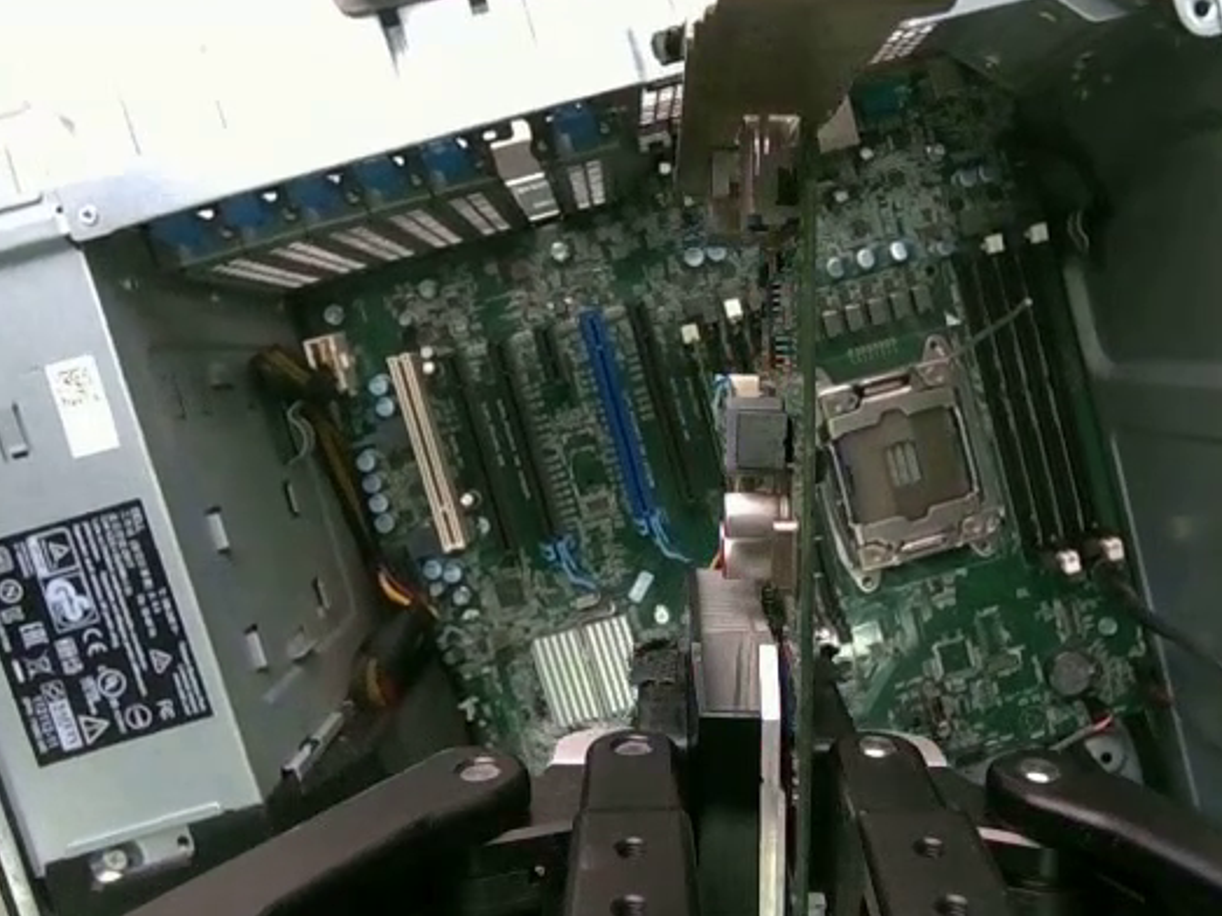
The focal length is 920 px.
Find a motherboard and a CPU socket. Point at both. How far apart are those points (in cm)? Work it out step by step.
Motherboard: at (536, 377), depth ≈ 39.9 cm
CPU socket: at (910, 491), depth ≈ 40.8 cm
Offset in the image plane ≈ 17.2 cm
Depth offset = 40.8 − 39.9 = 0.9 cm
Total distance = √(offset in the image plane² + depth offset²) = √(17.2² + 0.9²) = 17.2 cm
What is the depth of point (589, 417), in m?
0.40
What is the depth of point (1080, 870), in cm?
9.6
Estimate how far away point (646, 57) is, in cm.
24.8
